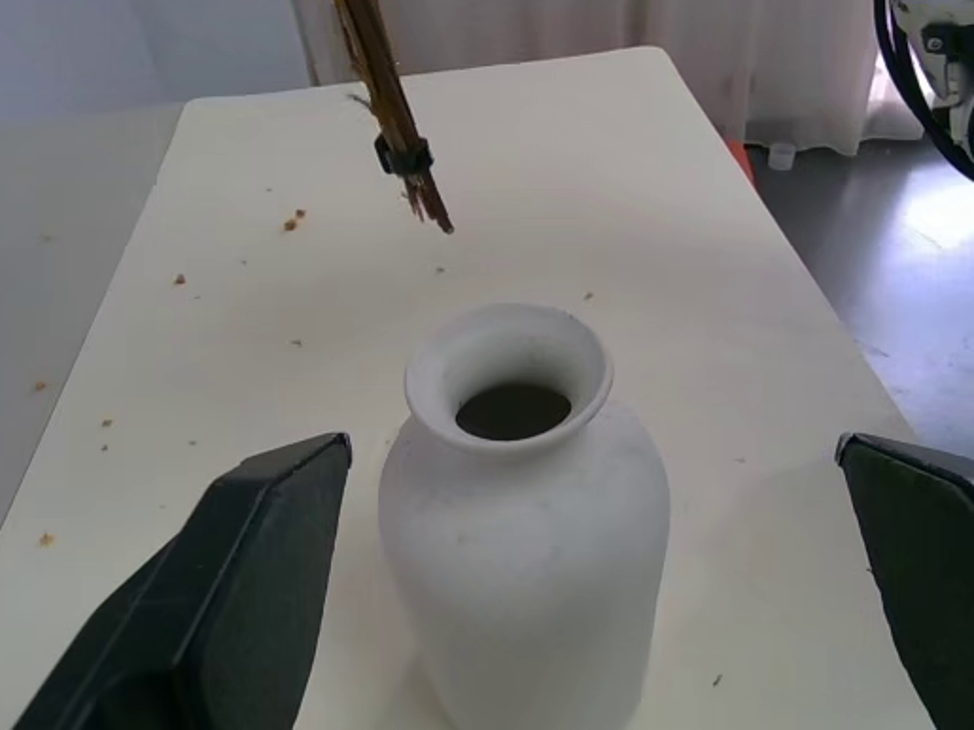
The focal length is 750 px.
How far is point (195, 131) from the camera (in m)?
0.562
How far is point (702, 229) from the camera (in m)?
0.425
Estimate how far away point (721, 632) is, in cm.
25.7
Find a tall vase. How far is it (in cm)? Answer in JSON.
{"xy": [526, 505], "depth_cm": 16.0}
